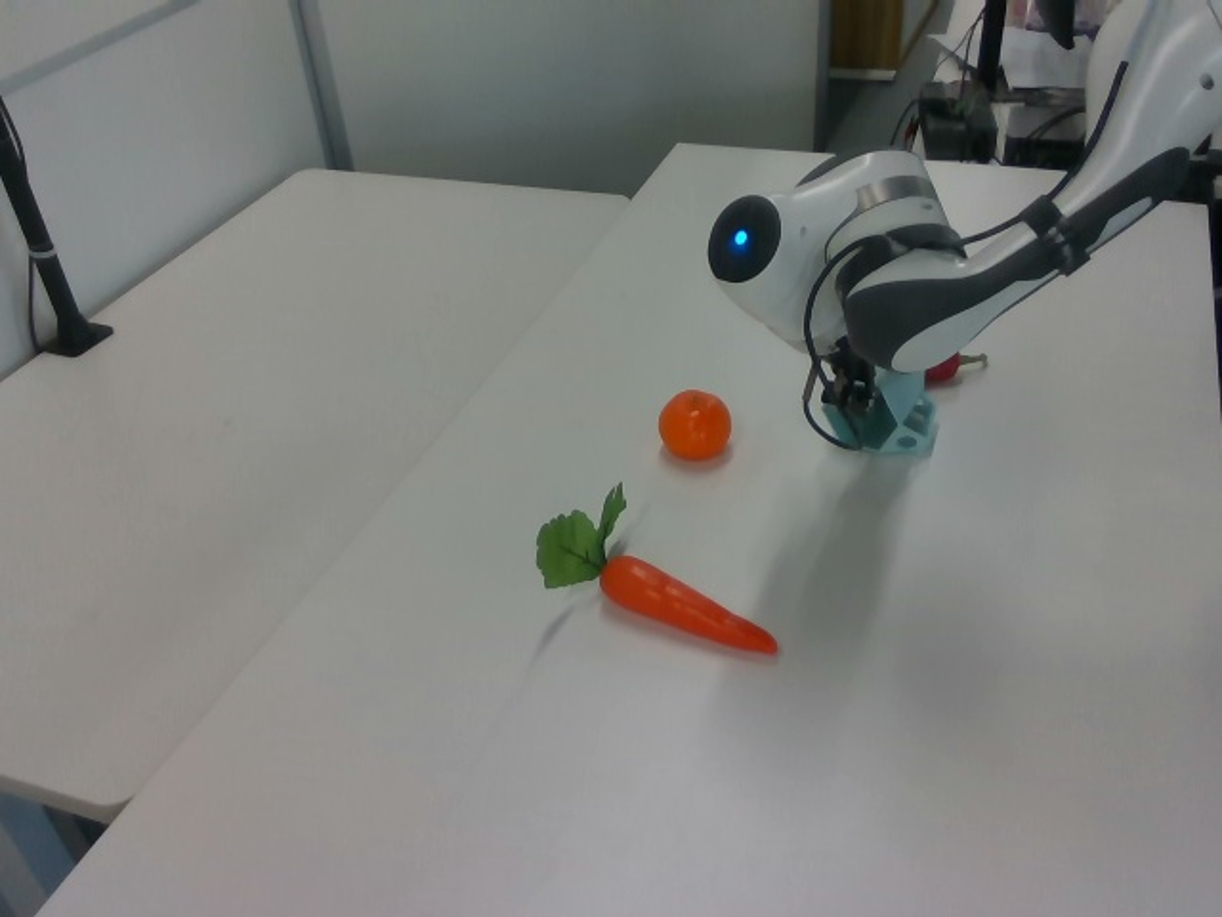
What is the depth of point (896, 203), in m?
0.872
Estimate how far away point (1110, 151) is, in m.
0.798
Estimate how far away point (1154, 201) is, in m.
0.815
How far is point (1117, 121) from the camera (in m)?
0.795
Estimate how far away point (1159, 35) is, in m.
0.779
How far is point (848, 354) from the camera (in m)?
1.053
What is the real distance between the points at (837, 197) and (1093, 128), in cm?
18.2
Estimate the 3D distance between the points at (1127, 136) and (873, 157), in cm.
18.0
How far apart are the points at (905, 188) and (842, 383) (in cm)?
25.6
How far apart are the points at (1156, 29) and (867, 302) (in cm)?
25.9
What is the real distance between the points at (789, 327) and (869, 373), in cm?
17.2
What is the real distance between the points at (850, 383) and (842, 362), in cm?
7.8
